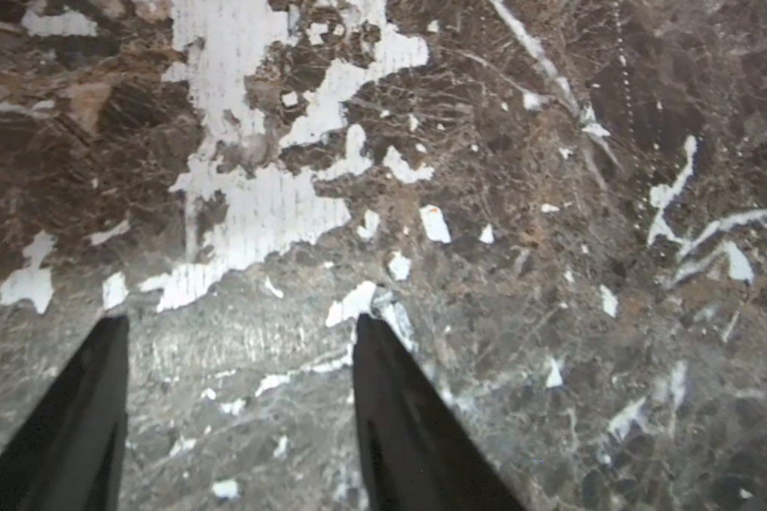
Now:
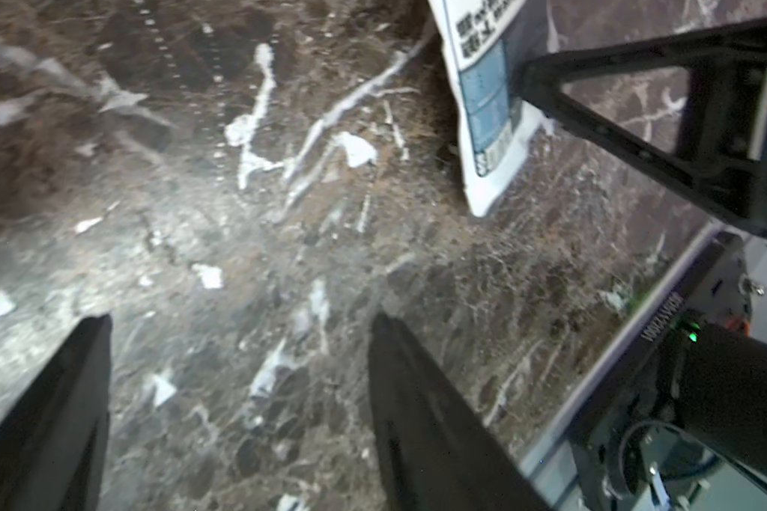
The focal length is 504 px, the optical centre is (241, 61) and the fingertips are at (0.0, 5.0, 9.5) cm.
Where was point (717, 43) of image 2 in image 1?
out of view
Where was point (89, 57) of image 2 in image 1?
[585, 88]
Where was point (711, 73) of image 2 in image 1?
out of view
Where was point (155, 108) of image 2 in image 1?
[611, 146]
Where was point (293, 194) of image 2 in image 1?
[682, 272]
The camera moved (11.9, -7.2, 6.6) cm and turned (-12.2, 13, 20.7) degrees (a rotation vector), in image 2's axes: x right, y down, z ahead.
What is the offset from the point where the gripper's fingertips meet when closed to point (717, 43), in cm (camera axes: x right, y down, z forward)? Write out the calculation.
In image 1: out of view, so can't triangulate
Estimated depth ≈ 17.2 cm
Right of the camera = (x − centre x) × depth / focal length = (717 − 241) × 17.2 / 504 = 16.2 cm
Down from the camera = (y − centre y) × depth / focal length = (43 − 61) × 17.2 / 504 = -0.6 cm
From the fingertips = (right, down, depth) − fingertips = (16.2, -0.6, 17.2) − (0.0, 5.0, 9.5) = (16.2, -5.6, 7.7) cm
Between the fingers? no
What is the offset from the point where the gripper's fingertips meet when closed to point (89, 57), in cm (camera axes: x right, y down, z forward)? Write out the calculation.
In image 1: (585, 88)
Lens distortion: small
With the camera's turn undone = (585, 88) rotated by (12.2, -13, -20.7) degrees = (418, -110)
Parallax in x = 418 − 89 = 329 px
Pixels from centre = 418 − 241 = 177 px
Depth = (focal length × move right − pixels from centre × move ahead) / parallax = (504 × 11.9 − 177 × 6.6) / 329 = (5997.6 − 1168.2) / 329 = 4829.4 / 329 = 14.7 cm
Right of the camera = (x − centre x) × depth / focal length = (89 − 241) × 14.7 / 504 = -4.4 cm
Down from the camera = (y − centre y) × depth / focal length = (57 − 61) × 14.7 / 504 = -0.1 cm
From the fingertips = (right, down, depth) − fingertips = (-4.4, -0.1, 14.7) − (0.0, 5.0, 9.5) = (-4.4, -5.1, 5.2) cm
Between the fingers? no
